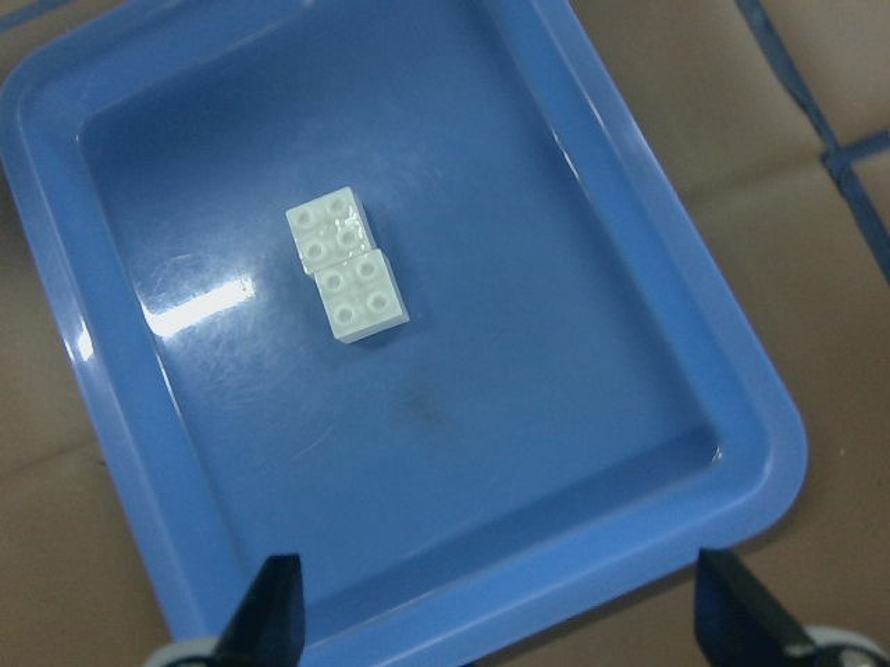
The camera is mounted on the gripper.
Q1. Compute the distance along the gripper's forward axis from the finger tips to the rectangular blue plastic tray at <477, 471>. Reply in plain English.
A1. Along where the gripper points, the separation between its tips and the rectangular blue plastic tray at <477, 471> is 14.2 centimetres.

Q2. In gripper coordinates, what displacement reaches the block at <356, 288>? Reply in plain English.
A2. The TCP reaches the block at <356, 288> after a tool-frame translation of 5.5 centimetres left, 6.3 centimetres up and 15.0 centimetres forward.

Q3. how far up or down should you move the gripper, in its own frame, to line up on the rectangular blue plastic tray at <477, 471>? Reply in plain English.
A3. The gripper's vertical error to the rectangular blue plastic tray at <477, 471>, expressed in its own frame, is 2.3 centimetres down.

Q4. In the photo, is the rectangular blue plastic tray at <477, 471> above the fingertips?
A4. Yes.

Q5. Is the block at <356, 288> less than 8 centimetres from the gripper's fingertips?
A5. no

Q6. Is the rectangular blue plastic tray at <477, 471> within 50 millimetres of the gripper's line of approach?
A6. yes

